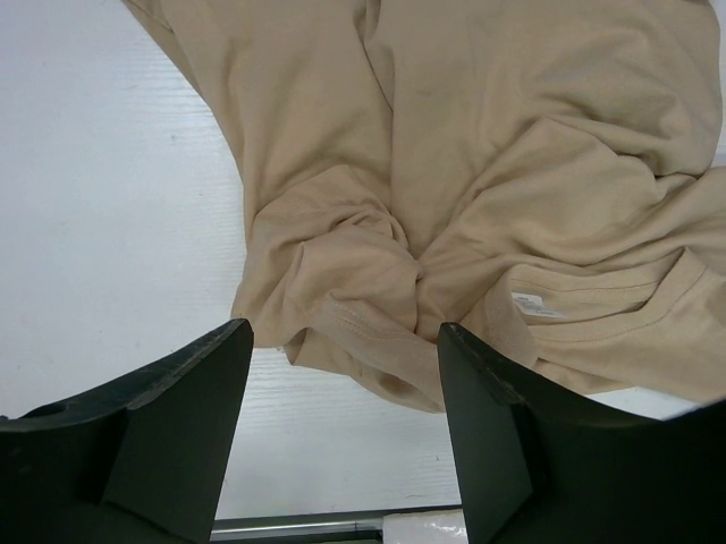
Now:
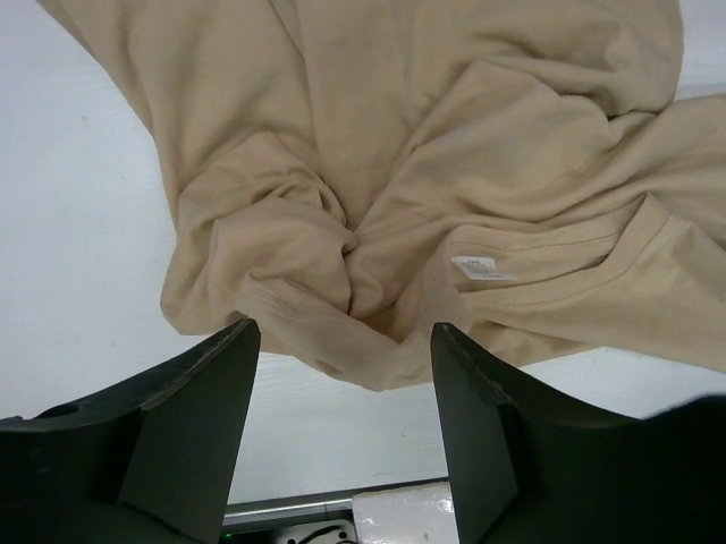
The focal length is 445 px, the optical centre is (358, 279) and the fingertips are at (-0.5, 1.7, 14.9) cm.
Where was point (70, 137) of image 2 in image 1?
[158, 153]
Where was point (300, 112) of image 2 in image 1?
[378, 150]
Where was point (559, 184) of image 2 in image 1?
[606, 233]
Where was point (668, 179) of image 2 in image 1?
[704, 236]
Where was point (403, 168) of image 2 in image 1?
[468, 208]
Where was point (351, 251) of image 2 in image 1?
[419, 280]
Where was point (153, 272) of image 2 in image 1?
[220, 285]
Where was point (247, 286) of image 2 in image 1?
[329, 305]
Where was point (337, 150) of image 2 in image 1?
[408, 186]
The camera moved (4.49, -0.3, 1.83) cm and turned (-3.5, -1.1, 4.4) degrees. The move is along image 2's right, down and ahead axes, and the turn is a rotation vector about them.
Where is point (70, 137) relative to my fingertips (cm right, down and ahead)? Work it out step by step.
Match in image 1: (158, 153)
Lens distortion: small
With the camera's turn undone = (158, 153) rotated by (3.5, 1.1, -4.4) degrees = (154, 140)
Parallax in x = 154 - 70 = 84 px
Pixels from centre = 154 - 358 = -204 px
Depth = (focal length * move right - pixels from centre * move ahead) / parallax = (445 * 4.49 - (-204) * 1.83) / 84 = (1998.05 - (-373.32)) / 84 = 2371.37 / 84 = 28.2 cm
Right of the camera ~ -18.5 cm
Down from the camera ~ -9.1 cm
From the fingertips = (right, down, depth) - fingertips = (-18.5, -9.1, 28.2) - (-0.5, 1.7, 14.9) = (-18.0, -10.8, 13.3) cm
Between the fingers? no
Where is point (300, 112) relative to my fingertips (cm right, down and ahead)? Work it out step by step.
Match in image 1: (378, 150)
Lens distortion: small
With the camera's turn undone = (378, 150) rotated by (3.5, 1.1, -4.4) degrees = (376, 118)
Parallax in x = 376 - 300 = 76 px
Pixels from centre = 376 - 358 = 18 px
Depth = (focal length * move right - pixels from centre * move ahead) / parallax = (445 * 4.49 - 18 * 1.83) / 76 = (1998.05 - 32.94) / 76 = 1965.11 / 76 = 25.9 cm
Right of the camera = (x - centre x) * depth / focal length = (300 - 358) * 25.9 / 445 = -3.4 cm
Down from the camera = (y - centre y) * depth / focal length = (112 - 279) * 25.9 / 445 = -9.7 cm
From the fingertips = (right, down, depth) - fingertips = (-3.4, -9.7, 25.9) - (-0.5, 1.7, 14.9) = (-2.9, -11.4, 11.0) cm
Between the fingers? no
